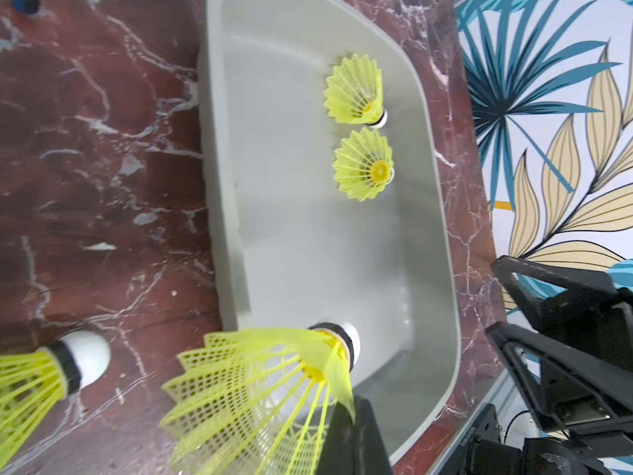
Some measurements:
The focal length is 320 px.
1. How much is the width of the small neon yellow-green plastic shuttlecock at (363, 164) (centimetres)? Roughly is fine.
6 centimetres
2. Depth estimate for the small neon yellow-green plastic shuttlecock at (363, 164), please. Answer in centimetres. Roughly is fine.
33 centimetres
